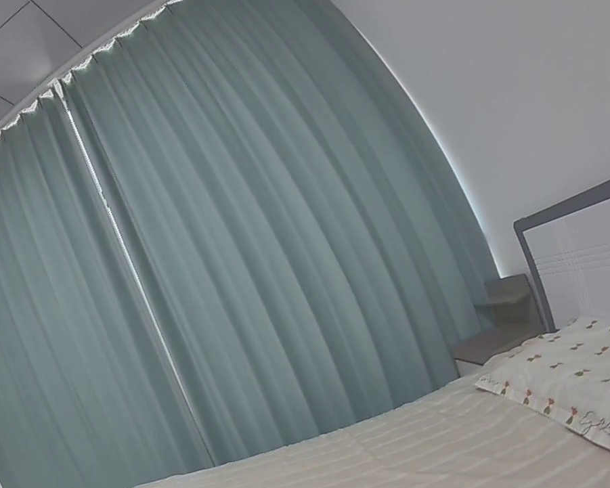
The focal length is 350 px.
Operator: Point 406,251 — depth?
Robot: 171 cm.
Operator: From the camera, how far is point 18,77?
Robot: 170 cm.
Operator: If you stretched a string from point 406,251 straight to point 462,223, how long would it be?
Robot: 31 cm.
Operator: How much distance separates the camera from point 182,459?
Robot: 146 cm.
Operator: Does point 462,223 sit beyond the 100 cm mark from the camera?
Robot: Yep.
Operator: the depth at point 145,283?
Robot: 165 cm.
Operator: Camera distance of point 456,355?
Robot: 163 cm.
